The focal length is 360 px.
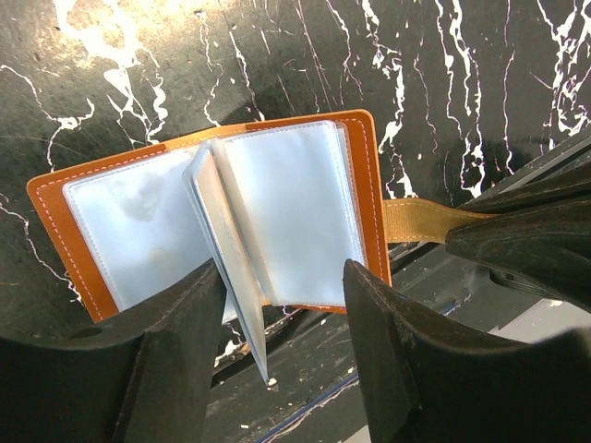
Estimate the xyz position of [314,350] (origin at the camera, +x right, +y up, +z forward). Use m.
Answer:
(0.018, -0.087, 0.251)

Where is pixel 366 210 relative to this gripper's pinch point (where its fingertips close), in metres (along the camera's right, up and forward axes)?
(0.035, 0.024, 0.006)

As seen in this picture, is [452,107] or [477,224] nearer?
[477,224]

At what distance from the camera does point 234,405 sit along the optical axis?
23.5 cm

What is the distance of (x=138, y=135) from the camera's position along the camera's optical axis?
0.529ft

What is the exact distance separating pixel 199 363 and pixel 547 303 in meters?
0.387

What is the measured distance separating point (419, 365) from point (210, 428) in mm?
211

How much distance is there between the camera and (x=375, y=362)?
0.098m

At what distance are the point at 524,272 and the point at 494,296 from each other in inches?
8.28

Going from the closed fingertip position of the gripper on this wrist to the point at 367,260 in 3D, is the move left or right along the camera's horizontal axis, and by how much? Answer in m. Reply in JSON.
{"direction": "right", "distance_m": 0.038}

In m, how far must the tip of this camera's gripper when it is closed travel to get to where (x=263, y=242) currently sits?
0.027

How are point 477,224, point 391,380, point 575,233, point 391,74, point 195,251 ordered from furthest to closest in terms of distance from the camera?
point 391,74 > point 195,251 > point 477,224 > point 575,233 > point 391,380

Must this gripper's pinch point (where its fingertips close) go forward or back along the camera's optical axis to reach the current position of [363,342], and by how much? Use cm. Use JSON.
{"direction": "back", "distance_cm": 3.7}

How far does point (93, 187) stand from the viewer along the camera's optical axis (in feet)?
0.468

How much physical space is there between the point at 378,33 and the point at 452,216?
0.114 m

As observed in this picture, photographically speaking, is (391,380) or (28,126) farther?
(28,126)

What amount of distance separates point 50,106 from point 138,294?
86 mm

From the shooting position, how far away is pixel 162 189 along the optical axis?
0.484ft

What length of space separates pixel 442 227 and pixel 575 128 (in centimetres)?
24.2

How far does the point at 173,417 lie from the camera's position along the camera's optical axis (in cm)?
8.2

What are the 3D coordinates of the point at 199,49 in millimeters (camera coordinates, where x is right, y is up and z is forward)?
(-40, 79, 162)

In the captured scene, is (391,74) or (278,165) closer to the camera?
(278,165)

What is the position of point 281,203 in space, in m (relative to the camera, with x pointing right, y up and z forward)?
(-0.003, 0.009, 0.159)

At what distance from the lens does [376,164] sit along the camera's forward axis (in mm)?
144

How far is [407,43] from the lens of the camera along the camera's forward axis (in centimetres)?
20.5

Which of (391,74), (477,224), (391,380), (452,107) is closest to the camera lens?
(391,380)

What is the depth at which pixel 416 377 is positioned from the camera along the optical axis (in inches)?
2.70
